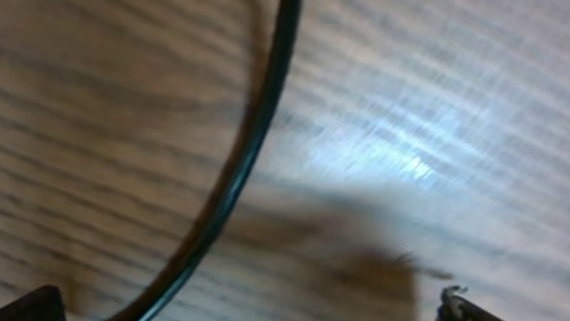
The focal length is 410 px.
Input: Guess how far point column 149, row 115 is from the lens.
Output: about 95 mm
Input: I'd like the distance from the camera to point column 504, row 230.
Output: about 108 mm
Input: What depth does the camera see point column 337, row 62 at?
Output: about 99 mm
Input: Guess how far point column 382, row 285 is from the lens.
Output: about 107 mm
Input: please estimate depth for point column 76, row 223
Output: about 96 mm
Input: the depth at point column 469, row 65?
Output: about 102 mm
